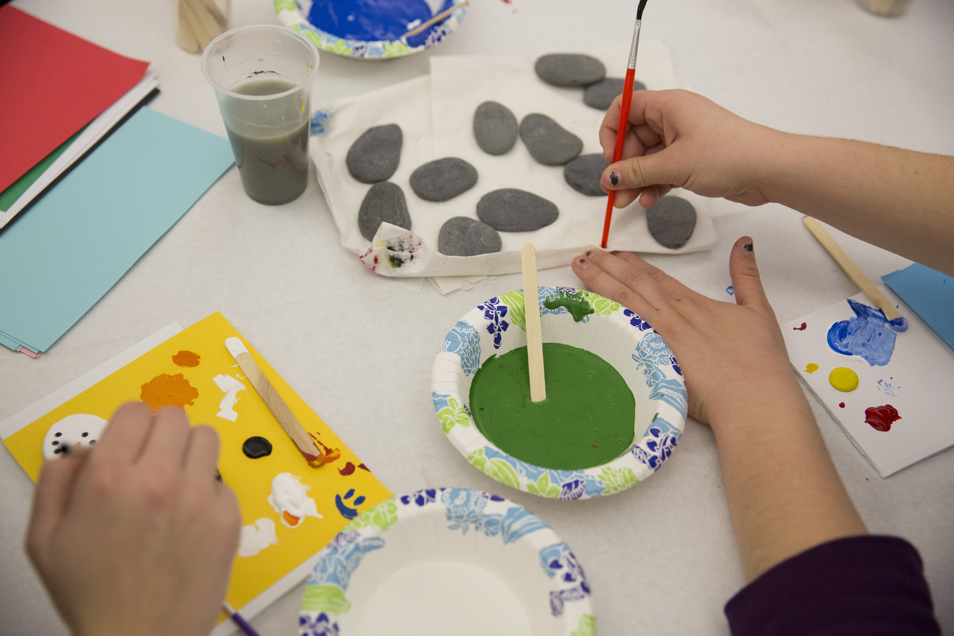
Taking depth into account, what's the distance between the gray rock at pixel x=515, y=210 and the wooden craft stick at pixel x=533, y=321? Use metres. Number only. 0.138
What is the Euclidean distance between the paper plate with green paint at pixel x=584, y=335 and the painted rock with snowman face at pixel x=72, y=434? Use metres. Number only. 0.322
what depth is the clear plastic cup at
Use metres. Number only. 0.515
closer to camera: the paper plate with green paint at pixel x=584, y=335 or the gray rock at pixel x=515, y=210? paper plate with green paint
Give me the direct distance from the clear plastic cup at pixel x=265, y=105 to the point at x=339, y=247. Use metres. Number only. 0.115
